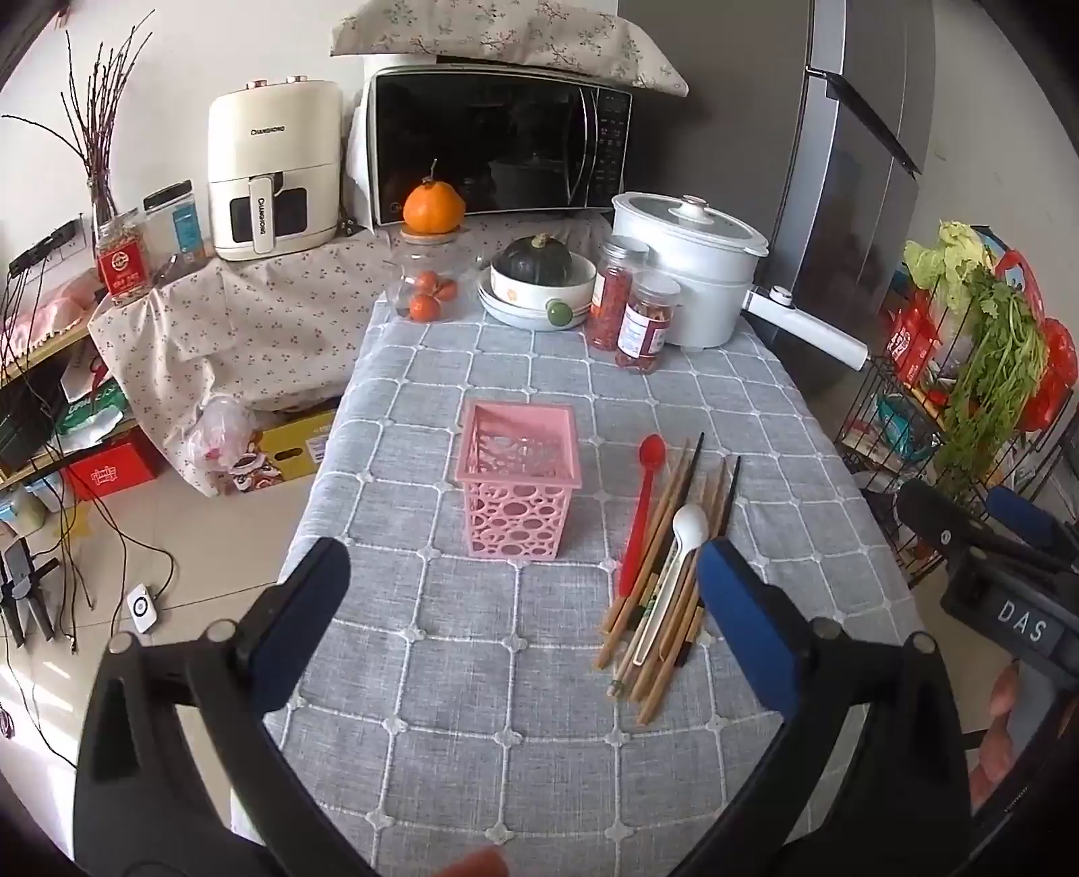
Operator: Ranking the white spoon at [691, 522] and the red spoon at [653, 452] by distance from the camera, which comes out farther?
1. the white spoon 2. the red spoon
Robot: 2. the red spoon
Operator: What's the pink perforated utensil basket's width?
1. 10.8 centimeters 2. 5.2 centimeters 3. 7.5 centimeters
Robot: 3. 7.5 centimeters
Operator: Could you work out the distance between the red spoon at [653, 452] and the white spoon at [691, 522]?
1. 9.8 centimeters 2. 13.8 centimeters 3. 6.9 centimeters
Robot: 1. 9.8 centimeters
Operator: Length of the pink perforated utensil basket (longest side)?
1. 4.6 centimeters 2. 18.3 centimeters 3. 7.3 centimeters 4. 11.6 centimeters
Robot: 4. 11.6 centimeters
